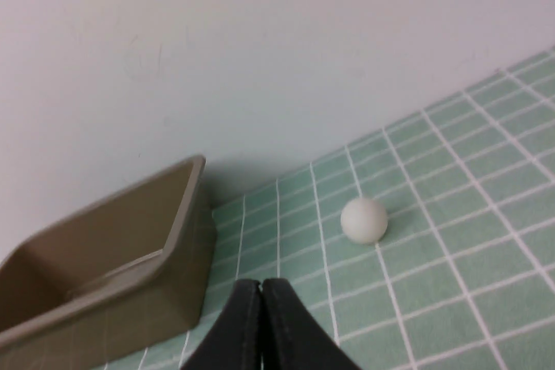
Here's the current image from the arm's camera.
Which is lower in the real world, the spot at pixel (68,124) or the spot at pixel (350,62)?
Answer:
The spot at pixel (350,62).
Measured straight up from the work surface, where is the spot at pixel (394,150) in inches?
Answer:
About 0.0 inches.
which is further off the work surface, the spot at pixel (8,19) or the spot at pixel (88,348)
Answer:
The spot at pixel (8,19).
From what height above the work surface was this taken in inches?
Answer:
About 10.4 inches.
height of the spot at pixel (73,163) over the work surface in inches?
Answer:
About 5.8 inches.
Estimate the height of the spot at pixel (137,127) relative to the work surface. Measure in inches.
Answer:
About 5.8 inches.
